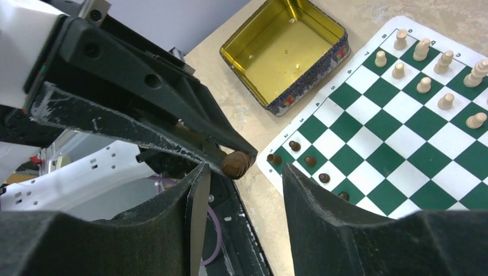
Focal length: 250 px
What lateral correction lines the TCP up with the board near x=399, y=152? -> Estimate: 21.4 centimetres to the right.
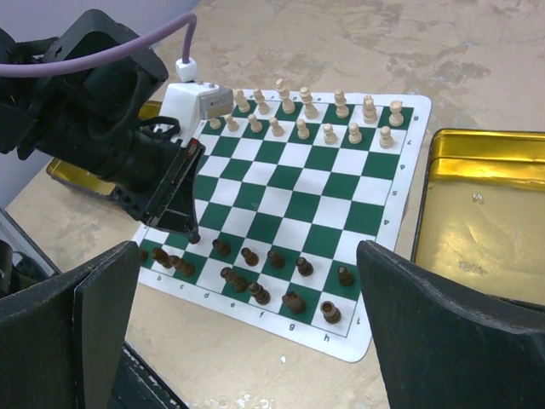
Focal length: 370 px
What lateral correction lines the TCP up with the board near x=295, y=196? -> Estimate: 5.7 centimetres to the right.
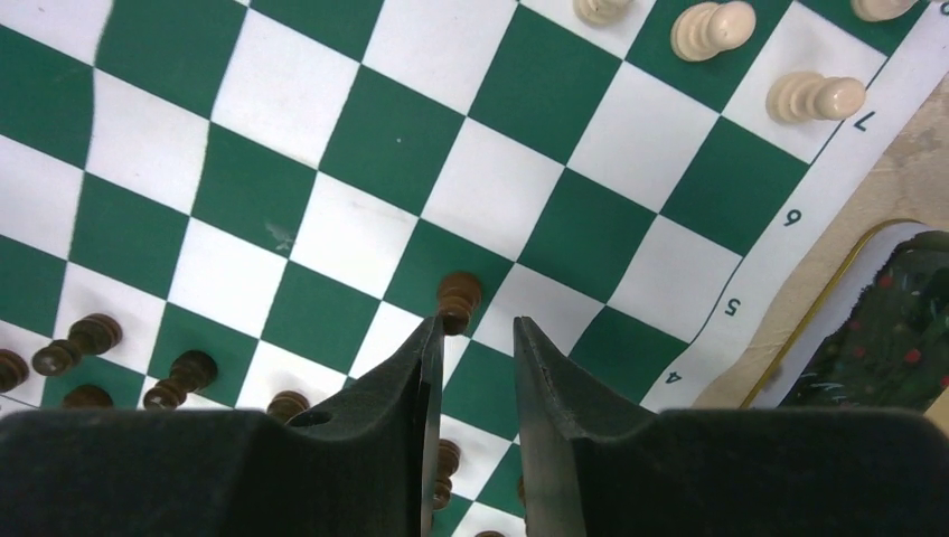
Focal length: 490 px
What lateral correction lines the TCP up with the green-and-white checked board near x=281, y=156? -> Estimate: 6.7 centimetres to the left.
